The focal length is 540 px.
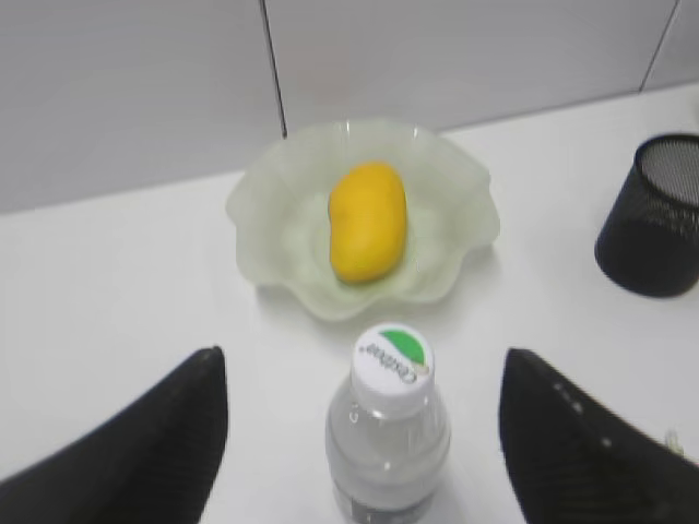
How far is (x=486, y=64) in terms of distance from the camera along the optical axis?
0.515 metres

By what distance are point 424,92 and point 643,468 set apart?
1.575 ft

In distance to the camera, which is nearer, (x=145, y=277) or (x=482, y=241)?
(x=482, y=241)

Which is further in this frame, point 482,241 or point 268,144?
point 268,144

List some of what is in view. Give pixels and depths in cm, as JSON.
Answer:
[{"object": "bottle", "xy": [388, 438], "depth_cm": 21.7}]

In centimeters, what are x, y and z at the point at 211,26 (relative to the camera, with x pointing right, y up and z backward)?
(-10.8, 16.8, -42.0)

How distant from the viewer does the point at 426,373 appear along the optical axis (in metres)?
0.198

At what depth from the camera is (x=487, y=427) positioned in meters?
0.350

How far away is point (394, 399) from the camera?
7.69 inches

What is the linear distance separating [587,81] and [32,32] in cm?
50.6

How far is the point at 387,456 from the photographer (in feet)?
0.714

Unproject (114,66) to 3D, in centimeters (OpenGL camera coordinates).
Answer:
(-18.5, 13.8, -42.5)

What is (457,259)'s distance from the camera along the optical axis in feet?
1.272

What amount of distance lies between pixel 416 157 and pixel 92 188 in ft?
0.988

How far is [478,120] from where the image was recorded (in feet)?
1.849

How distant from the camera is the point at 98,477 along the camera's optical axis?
0.071m

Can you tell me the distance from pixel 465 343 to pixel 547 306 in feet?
0.239

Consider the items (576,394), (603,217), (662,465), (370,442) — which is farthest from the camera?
(603,217)
